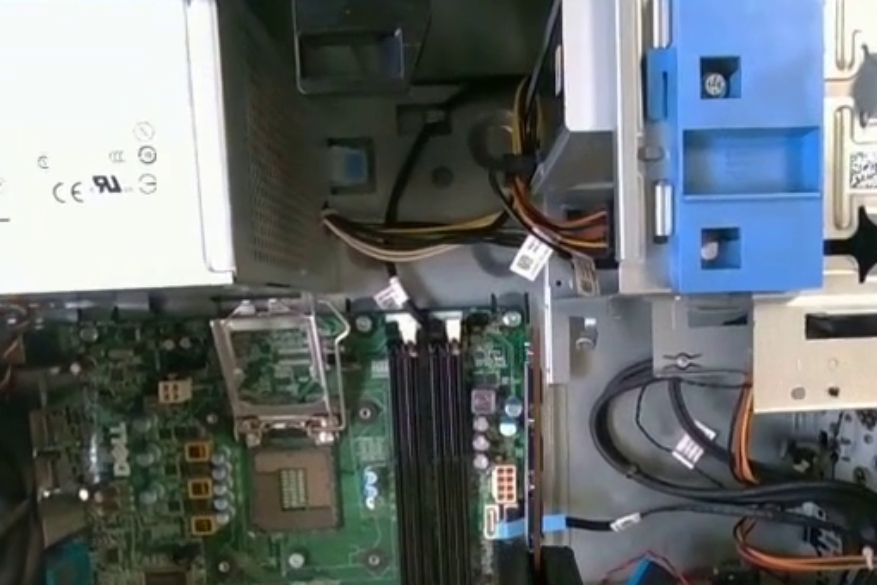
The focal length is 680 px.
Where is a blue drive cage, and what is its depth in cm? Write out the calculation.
Position in the image: (736, 80)
Edge pixels: (656, 129), (822, 129)
Apparent size = 822 - 656 = 166 px
True size ≈ 4.3 cm
Depth = focal length * true size / apparent size = 680 * 4.3 / 166 = 17.6 cm
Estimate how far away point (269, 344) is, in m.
0.33
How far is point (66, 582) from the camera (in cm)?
32.3
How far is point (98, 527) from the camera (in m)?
0.34
